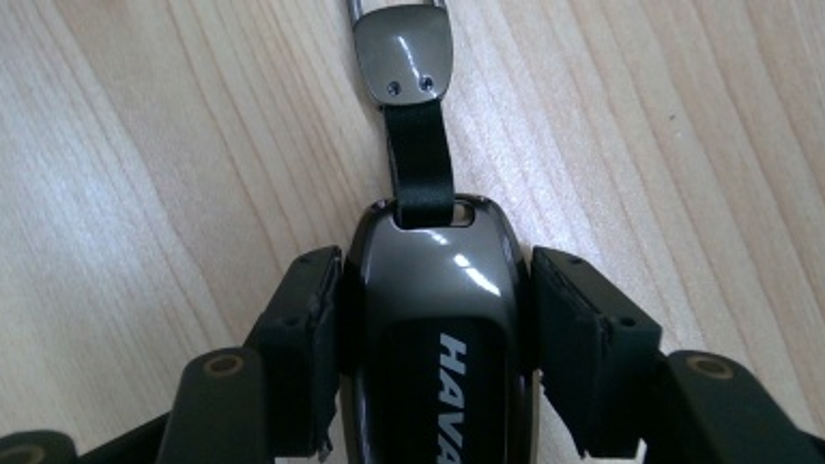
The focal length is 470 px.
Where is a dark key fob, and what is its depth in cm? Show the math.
Position in the image: (437, 359)
Edge pixels: (342, 354), (531, 354)
Size in the image = 531 - 342 = 189 px
Actual size ≈ 3.3 cm
Depth = focal length × actual size / size in the image = 470 × 3.3 / 189 = 8.2 cm
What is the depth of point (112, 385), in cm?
11.0
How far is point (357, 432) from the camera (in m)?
0.084
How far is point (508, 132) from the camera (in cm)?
10.8
